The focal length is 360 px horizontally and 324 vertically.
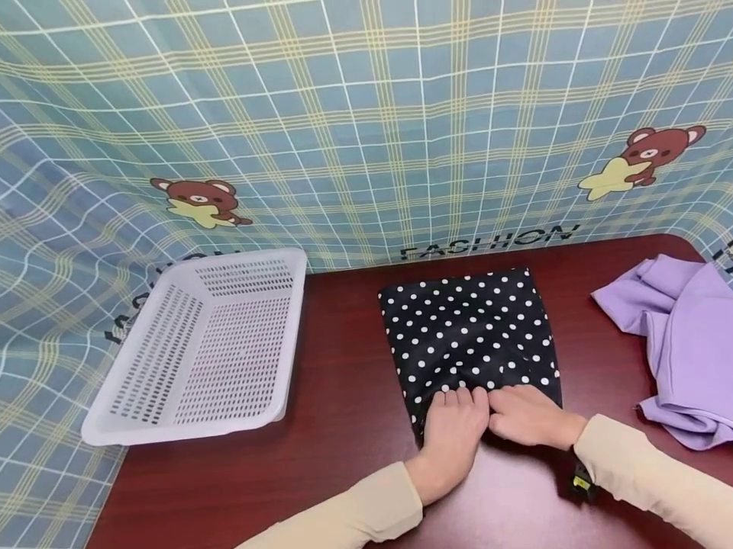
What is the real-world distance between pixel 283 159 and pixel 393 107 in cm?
15.7

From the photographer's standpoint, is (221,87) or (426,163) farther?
(426,163)

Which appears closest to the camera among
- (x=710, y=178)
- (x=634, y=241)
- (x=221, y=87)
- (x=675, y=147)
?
(x=221, y=87)

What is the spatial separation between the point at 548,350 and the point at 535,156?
1.058 ft

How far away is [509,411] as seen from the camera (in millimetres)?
419

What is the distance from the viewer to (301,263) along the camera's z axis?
65.9cm

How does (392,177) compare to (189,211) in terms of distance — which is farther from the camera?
(189,211)

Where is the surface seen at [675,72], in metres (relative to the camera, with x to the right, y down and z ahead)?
(0.332, -0.242, 0.347)

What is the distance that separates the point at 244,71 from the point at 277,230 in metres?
0.295

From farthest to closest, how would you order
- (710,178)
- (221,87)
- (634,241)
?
(634,241), (710,178), (221,87)

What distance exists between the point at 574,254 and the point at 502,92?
43.3 cm

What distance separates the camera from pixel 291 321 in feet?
1.855

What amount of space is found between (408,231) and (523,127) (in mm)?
246

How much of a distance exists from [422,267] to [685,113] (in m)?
0.472

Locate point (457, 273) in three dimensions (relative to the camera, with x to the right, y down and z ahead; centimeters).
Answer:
(17.8, -0.2, 68.4)

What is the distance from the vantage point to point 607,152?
44.7 cm

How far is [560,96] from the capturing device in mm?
370

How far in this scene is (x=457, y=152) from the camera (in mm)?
438

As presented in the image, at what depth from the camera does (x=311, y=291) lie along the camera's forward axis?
2.407ft

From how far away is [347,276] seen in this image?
746 millimetres

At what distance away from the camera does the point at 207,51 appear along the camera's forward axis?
1.148 feet

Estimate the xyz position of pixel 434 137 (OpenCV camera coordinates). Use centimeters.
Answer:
(8.1, -17.9, 41.7)

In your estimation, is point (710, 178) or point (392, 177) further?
point (710, 178)
